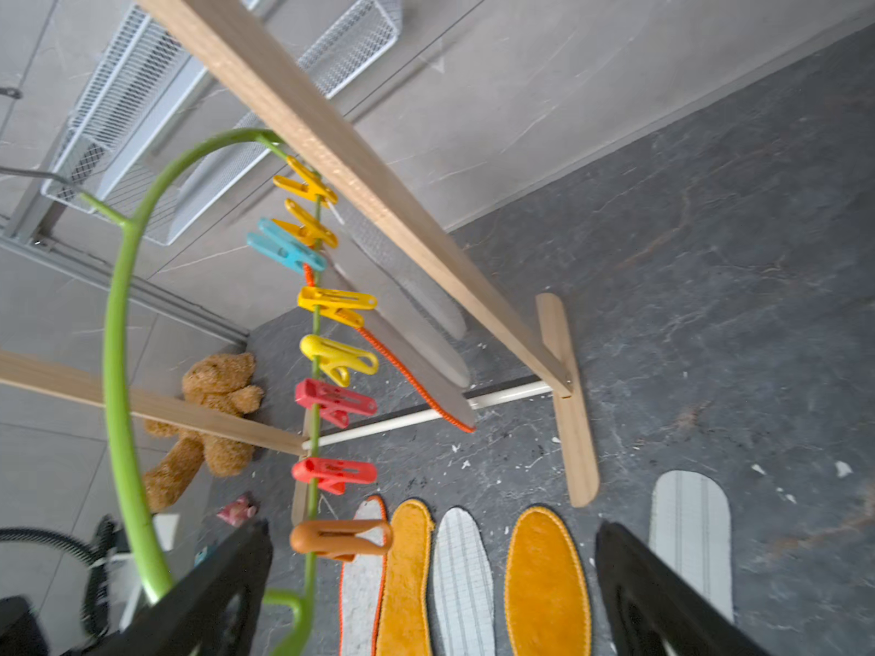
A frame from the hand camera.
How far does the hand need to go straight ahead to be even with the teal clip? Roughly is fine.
8 in
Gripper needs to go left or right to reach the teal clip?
Left
